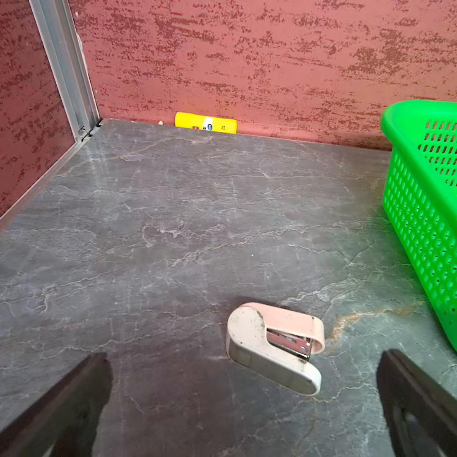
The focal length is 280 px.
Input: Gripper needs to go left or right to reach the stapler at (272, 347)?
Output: right
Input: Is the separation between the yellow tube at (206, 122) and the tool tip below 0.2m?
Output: no
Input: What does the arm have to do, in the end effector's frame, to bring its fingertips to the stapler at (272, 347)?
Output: right: 0.018m, then down: 0.064m, then forward: 0.056m
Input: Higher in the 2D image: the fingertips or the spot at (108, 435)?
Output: the fingertips
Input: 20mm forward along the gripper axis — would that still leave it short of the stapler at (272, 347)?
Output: yes
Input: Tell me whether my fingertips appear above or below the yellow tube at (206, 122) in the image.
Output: below
